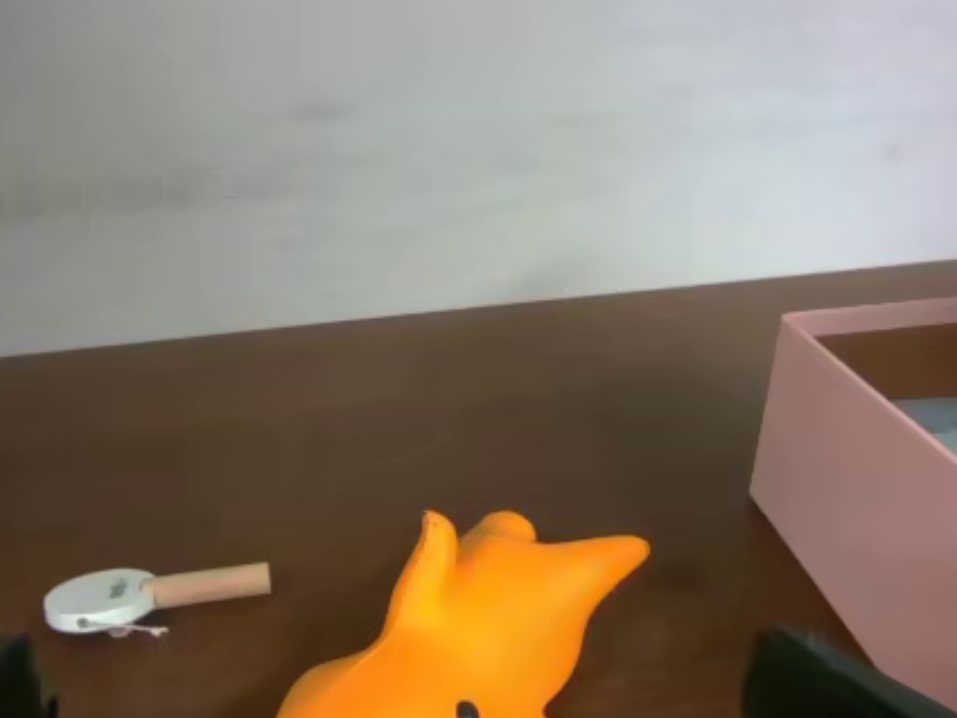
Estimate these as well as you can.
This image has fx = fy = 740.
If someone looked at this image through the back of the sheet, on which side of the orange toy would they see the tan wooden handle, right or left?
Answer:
right
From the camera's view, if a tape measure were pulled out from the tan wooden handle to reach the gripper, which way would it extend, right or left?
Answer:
right
